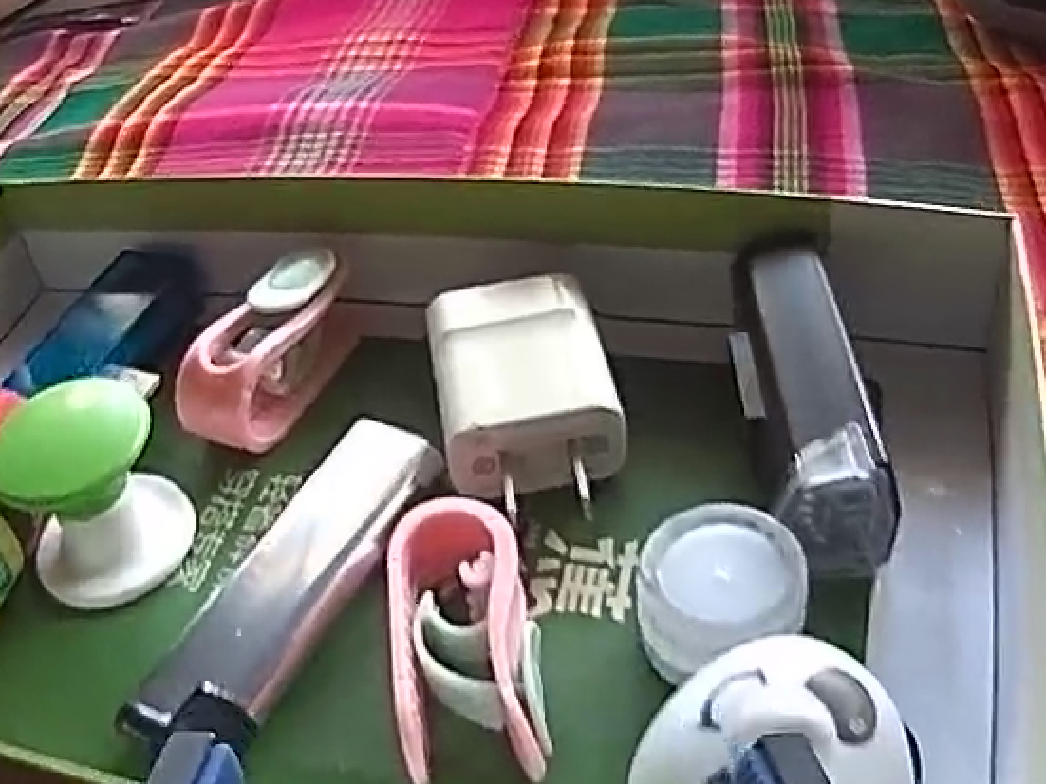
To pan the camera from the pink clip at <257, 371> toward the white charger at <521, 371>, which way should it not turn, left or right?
left
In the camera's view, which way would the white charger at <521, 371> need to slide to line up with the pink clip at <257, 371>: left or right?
left
